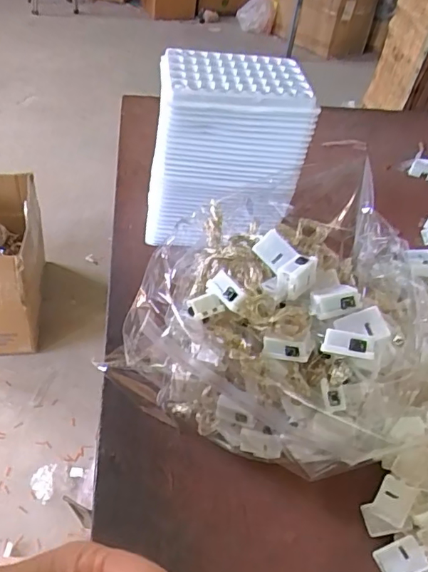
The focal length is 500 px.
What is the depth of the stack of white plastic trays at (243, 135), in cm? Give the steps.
Edges: (187, 48), (187, 245)
Real size ≈ 18.7 cm
Size in pixels = 245 - 48 = 197 px
Distance from the camera = focal length × real size / size in pixels = 500 × 18.7 / 197 = 47.5 cm
